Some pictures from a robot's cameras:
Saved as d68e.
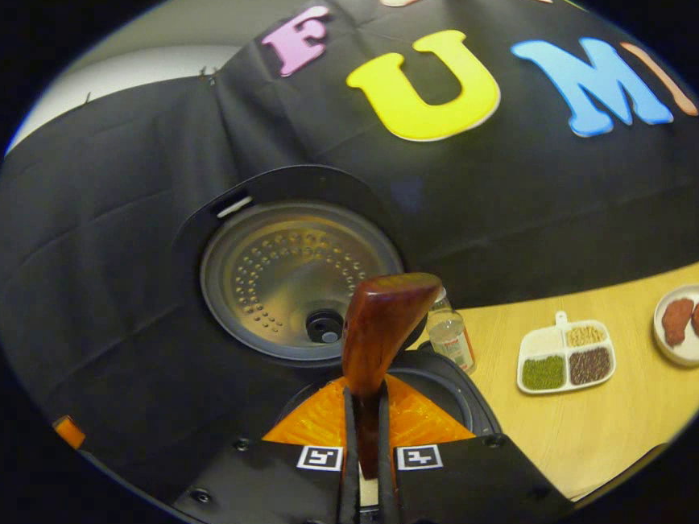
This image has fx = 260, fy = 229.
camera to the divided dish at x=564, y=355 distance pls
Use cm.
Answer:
About 27.5 cm.
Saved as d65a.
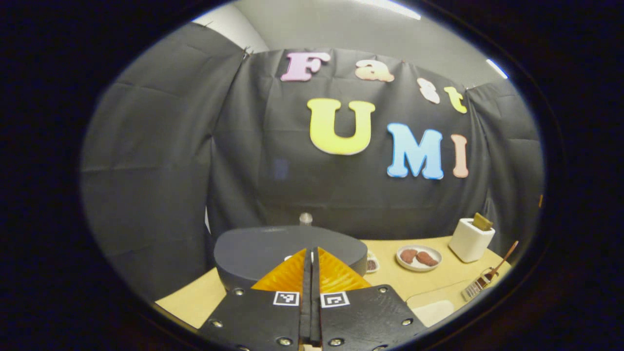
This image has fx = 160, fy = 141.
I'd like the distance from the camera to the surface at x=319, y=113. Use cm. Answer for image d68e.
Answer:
About 60.3 cm.
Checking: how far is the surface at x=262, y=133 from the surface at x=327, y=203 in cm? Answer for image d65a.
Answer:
About 52.5 cm.
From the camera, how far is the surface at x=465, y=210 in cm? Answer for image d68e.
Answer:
About 52.4 cm.
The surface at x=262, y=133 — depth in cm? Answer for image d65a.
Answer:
About 75.9 cm.
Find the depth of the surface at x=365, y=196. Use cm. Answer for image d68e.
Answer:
About 17.5 cm.
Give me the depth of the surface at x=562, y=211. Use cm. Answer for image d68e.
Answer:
About 40.2 cm.
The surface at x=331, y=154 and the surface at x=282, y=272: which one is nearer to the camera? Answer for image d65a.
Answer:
The surface at x=282, y=272.
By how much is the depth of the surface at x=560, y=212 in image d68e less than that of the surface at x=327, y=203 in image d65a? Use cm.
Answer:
33.8 cm.
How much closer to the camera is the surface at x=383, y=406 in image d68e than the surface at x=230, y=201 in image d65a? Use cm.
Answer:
66.7 cm.
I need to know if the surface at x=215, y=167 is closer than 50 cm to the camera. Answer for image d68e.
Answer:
No.
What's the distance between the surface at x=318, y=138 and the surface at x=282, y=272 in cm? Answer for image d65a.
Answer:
About 69.5 cm.
